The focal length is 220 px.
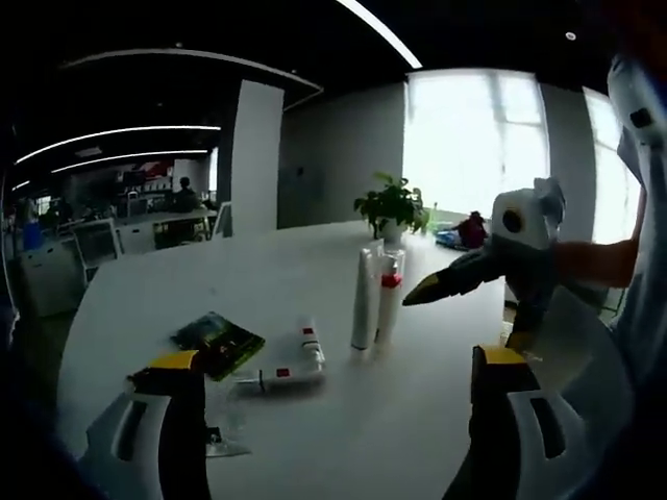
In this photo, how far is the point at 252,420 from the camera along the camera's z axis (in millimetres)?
188

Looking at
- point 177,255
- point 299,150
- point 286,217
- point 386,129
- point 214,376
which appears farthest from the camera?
point 286,217

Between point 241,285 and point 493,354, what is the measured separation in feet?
1.873

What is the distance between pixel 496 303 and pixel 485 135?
227.6cm

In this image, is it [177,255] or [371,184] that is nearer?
[177,255]

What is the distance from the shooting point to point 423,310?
463 millimetres

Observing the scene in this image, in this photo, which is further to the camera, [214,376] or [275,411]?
[214,376]

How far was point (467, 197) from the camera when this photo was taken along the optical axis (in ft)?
6.915

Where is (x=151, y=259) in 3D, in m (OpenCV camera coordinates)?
(-0.754, 0.041, 0.656)

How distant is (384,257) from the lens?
30.4 centimetres

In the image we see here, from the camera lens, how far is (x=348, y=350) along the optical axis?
1.104ft

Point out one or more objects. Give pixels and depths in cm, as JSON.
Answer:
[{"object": "dark green packet", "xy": [219, 342], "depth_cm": 31.4}, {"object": "white table", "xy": [313, 271], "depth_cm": 68.1}, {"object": "tall white tube", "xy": [366, 297], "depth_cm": 27.1}, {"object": "potted plant", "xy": [394, 205], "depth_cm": 104.3}]

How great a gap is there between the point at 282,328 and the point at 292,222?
344.4 centimetres

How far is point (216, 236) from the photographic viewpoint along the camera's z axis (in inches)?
65.47

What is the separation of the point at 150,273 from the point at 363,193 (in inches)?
104.31

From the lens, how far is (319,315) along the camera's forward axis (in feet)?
1.443

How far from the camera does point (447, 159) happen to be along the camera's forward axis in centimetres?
215.6

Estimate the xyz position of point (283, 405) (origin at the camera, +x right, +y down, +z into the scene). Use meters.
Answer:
(-0.067, 0.194, 0.219)
